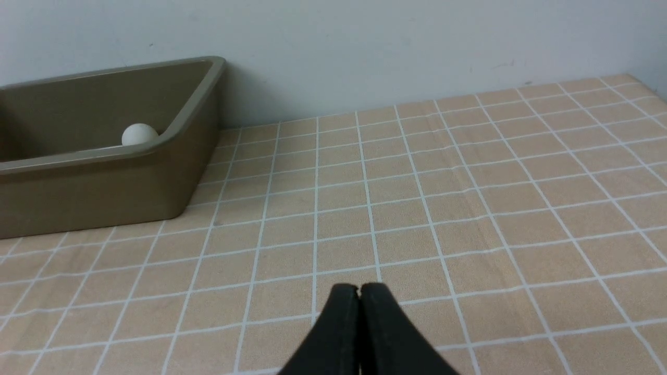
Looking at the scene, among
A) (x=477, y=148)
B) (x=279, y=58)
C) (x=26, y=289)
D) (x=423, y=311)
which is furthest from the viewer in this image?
(x=279, y=58)

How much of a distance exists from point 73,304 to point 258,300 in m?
0.152

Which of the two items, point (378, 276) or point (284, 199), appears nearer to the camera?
point (378, 276)

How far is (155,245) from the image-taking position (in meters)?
0.412

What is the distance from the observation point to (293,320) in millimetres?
317

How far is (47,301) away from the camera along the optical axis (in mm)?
377

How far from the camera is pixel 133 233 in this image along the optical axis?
0.432 m

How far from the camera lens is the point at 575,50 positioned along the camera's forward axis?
1.777 feet

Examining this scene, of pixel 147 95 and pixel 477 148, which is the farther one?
pixel 147 95

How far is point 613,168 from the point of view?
0.403 meters

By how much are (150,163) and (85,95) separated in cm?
23.5

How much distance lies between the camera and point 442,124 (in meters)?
0.521

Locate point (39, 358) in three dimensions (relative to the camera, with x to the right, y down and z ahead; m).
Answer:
(-0.213, 0.114, 0.331)

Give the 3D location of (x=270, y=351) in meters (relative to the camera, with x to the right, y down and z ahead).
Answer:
(-0.046, 0.098, 0.298)

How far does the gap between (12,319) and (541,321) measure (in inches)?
15.27

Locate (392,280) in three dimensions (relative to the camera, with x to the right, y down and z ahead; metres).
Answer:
(0.034, 0.060, 0.332)

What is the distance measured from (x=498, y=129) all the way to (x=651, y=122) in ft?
0.455

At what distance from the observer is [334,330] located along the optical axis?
9.0cm

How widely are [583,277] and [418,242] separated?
0.113 m

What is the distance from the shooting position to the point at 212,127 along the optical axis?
527mm

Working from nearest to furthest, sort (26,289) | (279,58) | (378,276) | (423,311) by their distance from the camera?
(423,311), (378,276), (26,289), (279,58)

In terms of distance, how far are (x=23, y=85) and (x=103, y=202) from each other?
0.808 ft
